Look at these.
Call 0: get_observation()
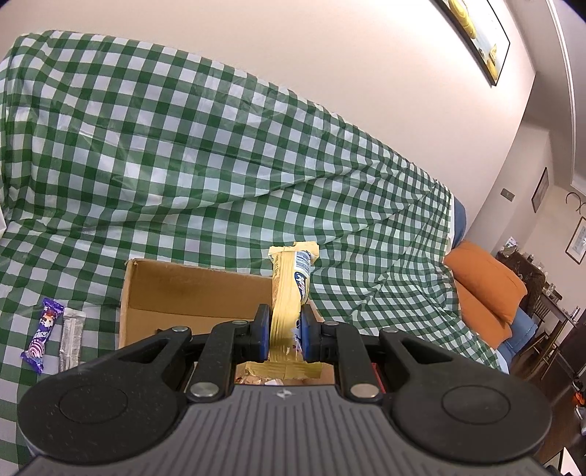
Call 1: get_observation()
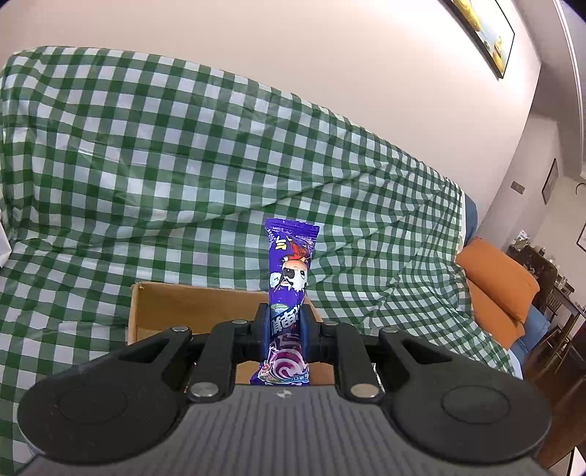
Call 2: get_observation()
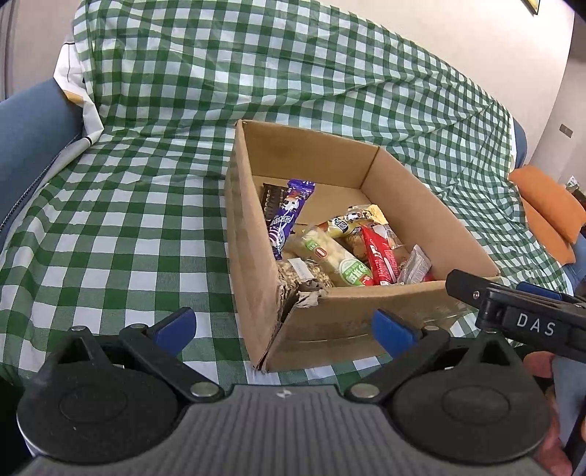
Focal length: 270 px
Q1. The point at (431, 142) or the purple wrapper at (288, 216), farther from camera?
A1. the point at (431, 142)

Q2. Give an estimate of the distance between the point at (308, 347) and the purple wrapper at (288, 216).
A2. 173 millimetres

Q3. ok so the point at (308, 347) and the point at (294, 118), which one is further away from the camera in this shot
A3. the point at (294, 118)

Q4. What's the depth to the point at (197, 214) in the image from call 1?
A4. 556 millimetres

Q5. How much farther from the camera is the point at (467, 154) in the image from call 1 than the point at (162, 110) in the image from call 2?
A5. 578 millimetres

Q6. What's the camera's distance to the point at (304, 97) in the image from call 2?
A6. 617 millimetres

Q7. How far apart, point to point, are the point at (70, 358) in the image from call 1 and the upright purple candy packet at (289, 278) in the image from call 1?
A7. 387 millimetres

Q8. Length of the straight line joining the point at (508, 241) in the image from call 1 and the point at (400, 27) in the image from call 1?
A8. 2687 millimetres

